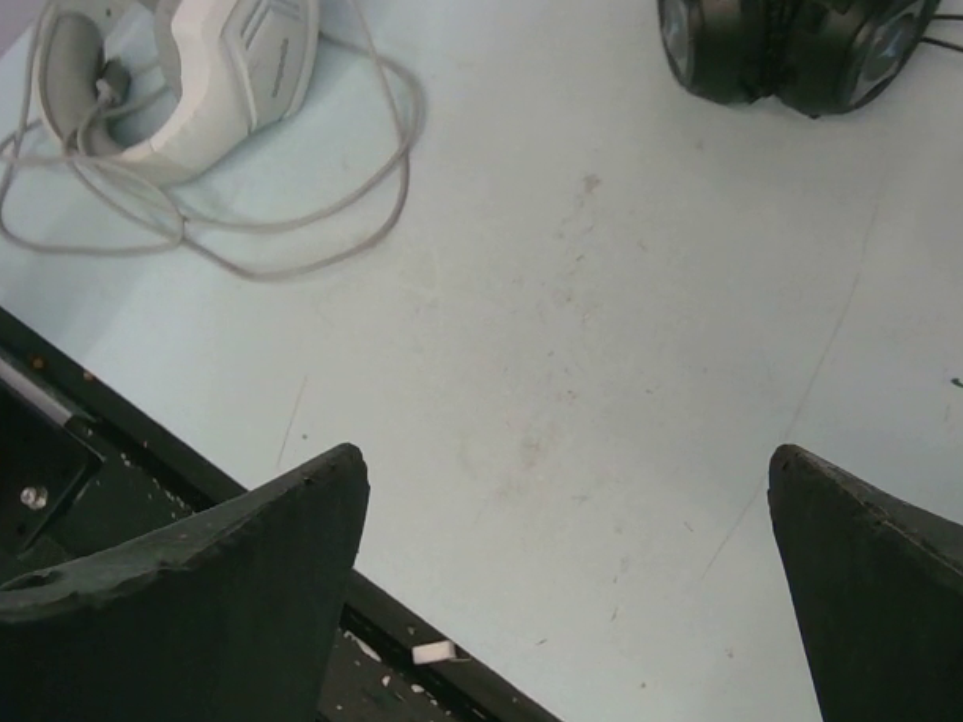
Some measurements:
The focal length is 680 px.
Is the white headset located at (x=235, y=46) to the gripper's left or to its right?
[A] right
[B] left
B
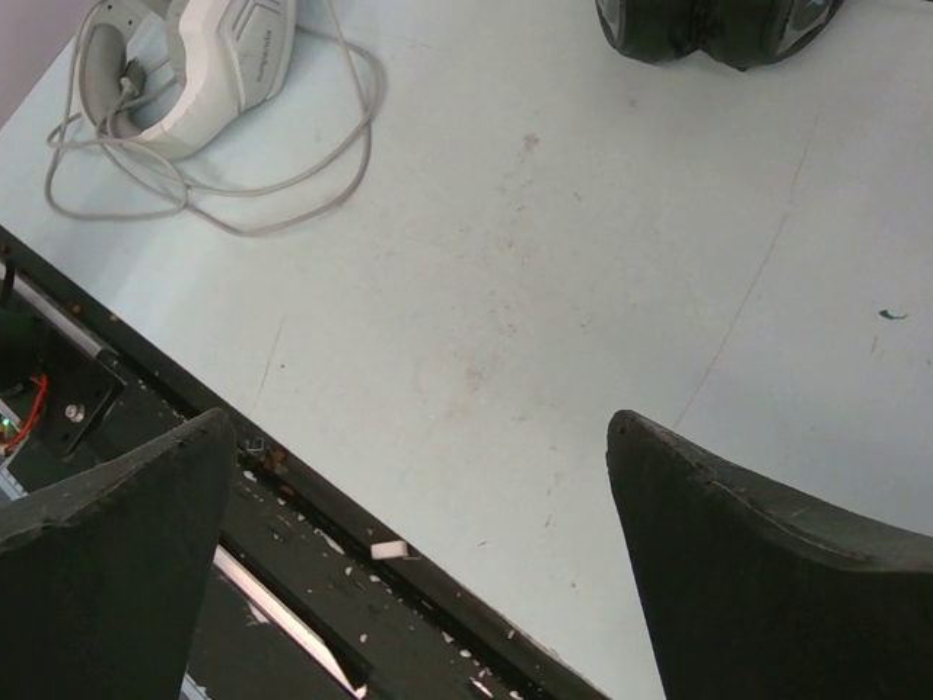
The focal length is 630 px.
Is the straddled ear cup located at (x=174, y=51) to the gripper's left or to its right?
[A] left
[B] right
A
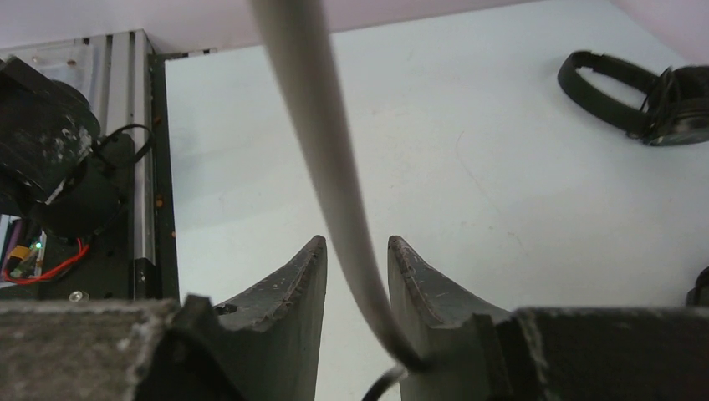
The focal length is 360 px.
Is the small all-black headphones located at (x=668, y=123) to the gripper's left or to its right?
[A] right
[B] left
A
